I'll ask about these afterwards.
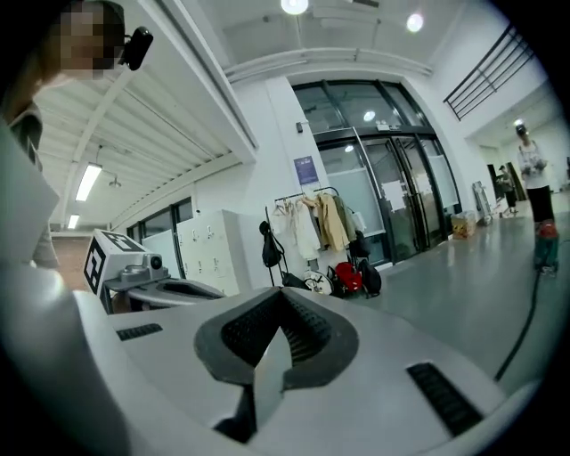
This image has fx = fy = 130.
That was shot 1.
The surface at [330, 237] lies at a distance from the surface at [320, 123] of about 2.47 m.
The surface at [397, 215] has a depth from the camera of 2.13 m.
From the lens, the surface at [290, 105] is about 2.16 m away.
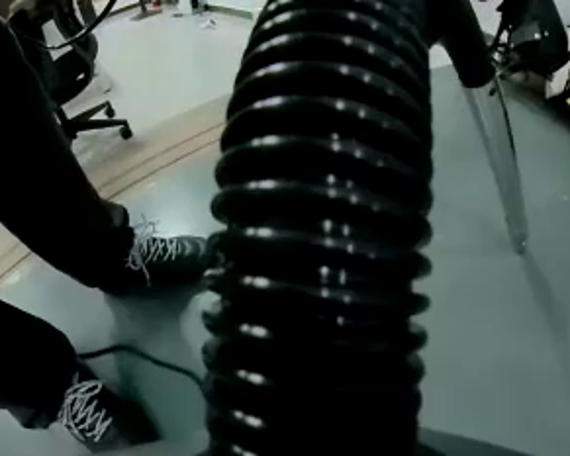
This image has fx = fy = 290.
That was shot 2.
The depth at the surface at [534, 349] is 0.42 m.
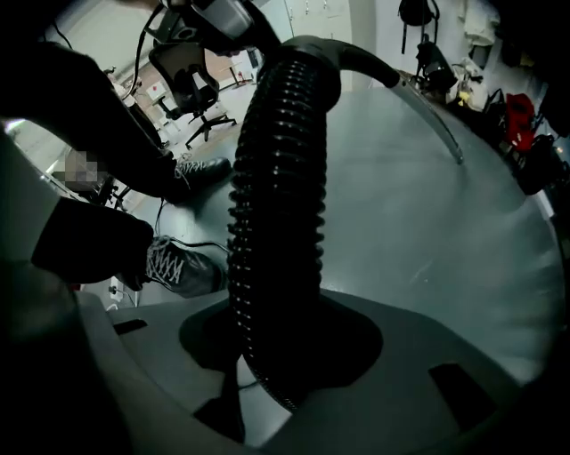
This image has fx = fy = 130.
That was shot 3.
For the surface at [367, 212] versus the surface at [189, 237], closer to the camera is the surface at [367, 212].
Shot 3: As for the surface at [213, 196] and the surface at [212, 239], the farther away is the surface at [213, 196].
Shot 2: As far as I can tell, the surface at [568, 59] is 0.78 m from the camera.
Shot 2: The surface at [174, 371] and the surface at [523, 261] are 0.77 m apart.
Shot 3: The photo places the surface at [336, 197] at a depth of 0.29 m.
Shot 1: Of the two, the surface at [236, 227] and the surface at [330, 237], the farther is the surface at [236, 227].
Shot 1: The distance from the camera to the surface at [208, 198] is 2.29 m.
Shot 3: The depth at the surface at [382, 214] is 0.25 m.
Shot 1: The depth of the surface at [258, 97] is 2.25 m.
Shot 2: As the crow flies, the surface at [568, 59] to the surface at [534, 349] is 1.15 m.
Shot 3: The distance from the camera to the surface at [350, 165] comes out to 0.32 m.
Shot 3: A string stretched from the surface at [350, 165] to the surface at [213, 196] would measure 0.42 m.
